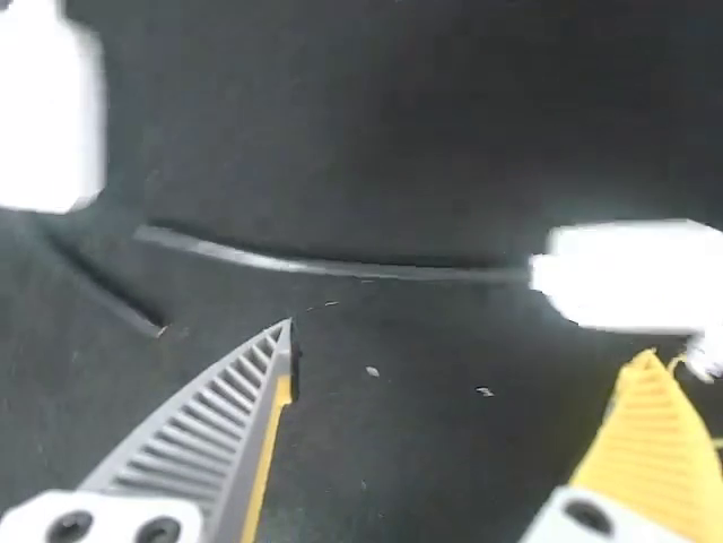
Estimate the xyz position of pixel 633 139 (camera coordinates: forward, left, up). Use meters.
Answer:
(0.167, -0.092, 0.040)

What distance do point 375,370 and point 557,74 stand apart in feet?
0.378

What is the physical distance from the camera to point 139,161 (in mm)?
166

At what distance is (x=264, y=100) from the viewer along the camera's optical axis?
6.40 inches

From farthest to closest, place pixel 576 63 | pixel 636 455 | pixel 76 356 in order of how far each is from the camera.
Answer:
pixel 76 356 → pixel 576 63 → pixel 636 455

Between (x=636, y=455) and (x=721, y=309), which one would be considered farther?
(x=721, y=309)

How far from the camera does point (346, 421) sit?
7.55 inches

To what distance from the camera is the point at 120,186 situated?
0.551ft

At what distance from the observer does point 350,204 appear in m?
0.171

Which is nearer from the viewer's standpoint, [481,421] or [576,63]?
[576,63]

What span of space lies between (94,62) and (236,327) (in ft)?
0.310

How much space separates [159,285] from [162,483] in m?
0.106

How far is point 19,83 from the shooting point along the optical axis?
0.464ft

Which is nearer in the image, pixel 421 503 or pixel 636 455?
pixel 636 455

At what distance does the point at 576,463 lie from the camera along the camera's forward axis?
196mm

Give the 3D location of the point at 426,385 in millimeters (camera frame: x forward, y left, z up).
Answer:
(188, -28, -44)

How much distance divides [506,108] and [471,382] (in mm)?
96

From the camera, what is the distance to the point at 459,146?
0.167 meters

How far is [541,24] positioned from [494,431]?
0.460 ft

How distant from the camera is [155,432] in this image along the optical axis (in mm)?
91

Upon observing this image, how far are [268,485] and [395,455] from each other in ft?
0.166

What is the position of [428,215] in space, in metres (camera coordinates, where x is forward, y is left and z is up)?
(0.172, -0.027, 0.017)

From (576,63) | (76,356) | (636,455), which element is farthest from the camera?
(76,356)
